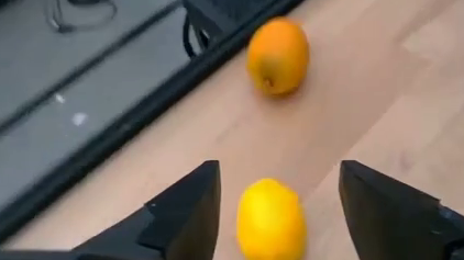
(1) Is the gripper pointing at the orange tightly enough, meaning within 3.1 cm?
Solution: Yes
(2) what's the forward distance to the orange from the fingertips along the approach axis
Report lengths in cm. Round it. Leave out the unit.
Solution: 22
